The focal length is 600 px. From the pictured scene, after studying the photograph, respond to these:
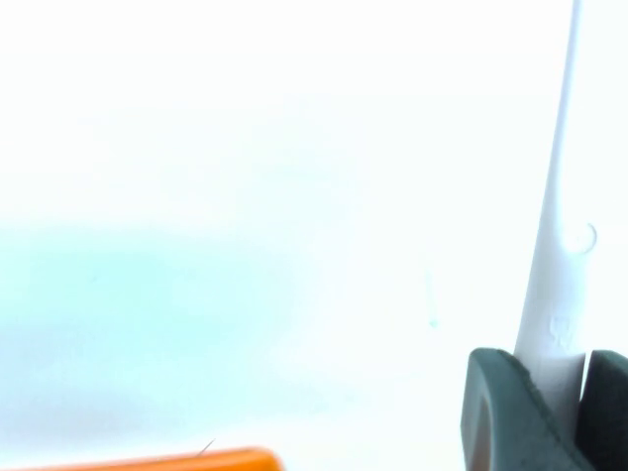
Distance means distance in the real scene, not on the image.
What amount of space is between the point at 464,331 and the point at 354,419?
8.7 cm

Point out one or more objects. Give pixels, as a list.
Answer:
- pale pink knife [552,267]

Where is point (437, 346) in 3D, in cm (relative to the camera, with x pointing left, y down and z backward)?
(-7.6, 6.8, -36.7)

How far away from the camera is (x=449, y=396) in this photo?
15.31 inches

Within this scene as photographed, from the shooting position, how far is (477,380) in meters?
0.103

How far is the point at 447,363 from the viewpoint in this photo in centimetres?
37.6

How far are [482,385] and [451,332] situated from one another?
0.275 meters

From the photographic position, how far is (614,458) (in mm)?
99

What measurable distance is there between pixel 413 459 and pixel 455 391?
57 mm

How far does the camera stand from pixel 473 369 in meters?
0.107

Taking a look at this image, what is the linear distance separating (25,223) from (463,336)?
0.830 ft

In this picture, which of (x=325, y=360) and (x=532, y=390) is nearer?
(x=532, y=390)

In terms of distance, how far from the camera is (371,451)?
38.8cm

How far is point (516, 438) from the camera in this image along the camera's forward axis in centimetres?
8.0

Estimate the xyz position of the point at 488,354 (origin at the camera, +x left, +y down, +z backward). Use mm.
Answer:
(-31, 21, -108)

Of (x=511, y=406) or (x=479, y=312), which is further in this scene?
(x=479, y=312)

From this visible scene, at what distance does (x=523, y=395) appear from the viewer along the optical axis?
92 millimetres

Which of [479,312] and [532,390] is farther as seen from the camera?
[479,312]
